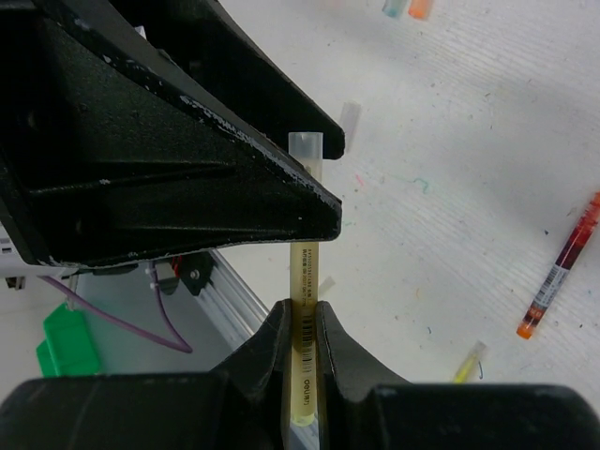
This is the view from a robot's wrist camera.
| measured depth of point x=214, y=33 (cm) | 13.4 |
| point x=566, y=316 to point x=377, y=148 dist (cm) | 19.4 |
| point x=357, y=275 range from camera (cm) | 35.8 |
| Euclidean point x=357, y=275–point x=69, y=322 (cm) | 74.3 |
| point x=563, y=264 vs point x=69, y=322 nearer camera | point x=563, y=264 |
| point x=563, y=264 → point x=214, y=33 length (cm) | 24.9 |
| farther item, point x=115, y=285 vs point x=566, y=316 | point x=115, y=285 |
